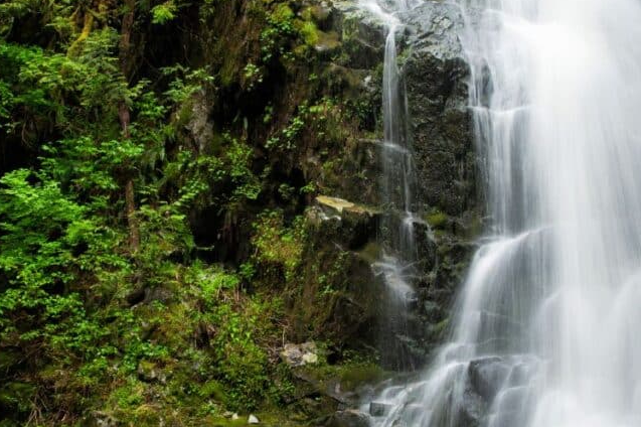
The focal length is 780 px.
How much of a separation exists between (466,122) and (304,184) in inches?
78.1

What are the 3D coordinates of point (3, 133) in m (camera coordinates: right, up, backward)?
(-4.61, 1.16, -11.22)

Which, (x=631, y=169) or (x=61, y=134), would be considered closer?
(x=631, y=169)

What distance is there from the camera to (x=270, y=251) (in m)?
9.00

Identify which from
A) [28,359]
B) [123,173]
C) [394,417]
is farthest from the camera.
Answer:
[123,173]

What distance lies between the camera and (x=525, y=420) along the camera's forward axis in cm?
692

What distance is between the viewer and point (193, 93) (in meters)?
10.4

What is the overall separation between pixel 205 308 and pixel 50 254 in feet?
7.10

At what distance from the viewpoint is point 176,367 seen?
8.14 m

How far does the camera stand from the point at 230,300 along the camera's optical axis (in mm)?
8743

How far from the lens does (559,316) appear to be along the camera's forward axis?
757 centimetres

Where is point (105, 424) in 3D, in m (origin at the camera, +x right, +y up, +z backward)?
(-2.13, -2.08, -7.58)

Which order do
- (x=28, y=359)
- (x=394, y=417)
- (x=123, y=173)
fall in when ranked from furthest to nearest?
(x=123, y=173)
(x=28, y=359)
(x=394, y=417)

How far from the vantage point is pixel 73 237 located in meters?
9.30

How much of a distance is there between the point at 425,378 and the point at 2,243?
574 cm

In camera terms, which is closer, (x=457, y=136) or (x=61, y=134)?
(x=457, y=136)

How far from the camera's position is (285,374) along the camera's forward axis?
7981mm

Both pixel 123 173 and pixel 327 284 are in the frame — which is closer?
pixel 327 284

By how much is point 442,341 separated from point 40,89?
6.63 metres

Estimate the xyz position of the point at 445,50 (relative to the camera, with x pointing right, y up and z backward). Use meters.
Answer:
(1.44, 1.88, -9.20)

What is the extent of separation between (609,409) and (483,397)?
3.48ft

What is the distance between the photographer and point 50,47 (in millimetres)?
11636

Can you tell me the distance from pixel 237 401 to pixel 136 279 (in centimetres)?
218
